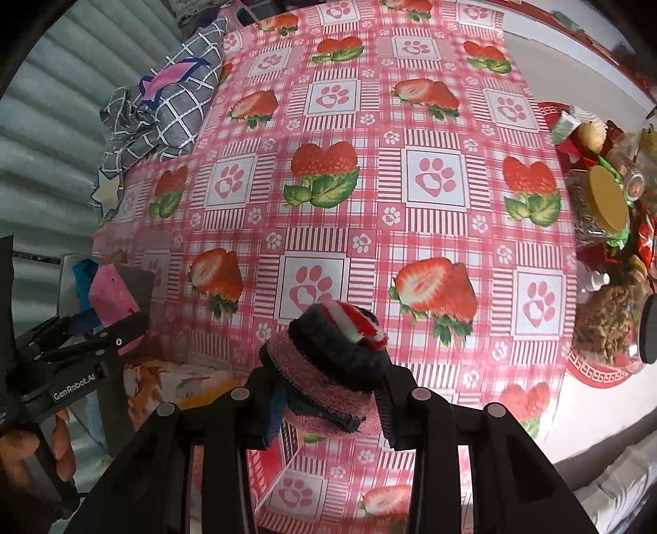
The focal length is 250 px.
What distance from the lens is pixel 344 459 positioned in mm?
224

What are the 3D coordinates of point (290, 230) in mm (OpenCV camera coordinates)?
(-42, -53, 260)

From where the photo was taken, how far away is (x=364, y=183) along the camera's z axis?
24.8 cm

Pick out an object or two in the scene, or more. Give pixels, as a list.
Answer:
- yellow-lidded jar (608, 201)

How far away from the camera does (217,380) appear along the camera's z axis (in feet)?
0.728

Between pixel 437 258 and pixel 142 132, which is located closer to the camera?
pixel 437 258

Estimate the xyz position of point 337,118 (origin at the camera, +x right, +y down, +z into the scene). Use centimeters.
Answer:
(0.8, -19.6, 26.3)

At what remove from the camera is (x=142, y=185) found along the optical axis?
13.01 inches

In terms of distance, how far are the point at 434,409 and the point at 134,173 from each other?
552mm

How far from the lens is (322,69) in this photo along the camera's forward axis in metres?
0.278

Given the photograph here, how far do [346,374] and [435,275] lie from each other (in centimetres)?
16.7

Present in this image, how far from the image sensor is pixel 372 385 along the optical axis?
9.6cm

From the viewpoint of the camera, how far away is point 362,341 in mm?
99

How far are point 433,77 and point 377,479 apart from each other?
1.662ft

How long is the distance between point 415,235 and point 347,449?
0.232 metres

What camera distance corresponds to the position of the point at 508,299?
20.7cm

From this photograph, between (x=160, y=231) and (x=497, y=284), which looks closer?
(x=497, y=284)

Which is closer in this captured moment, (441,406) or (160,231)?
(441,406)
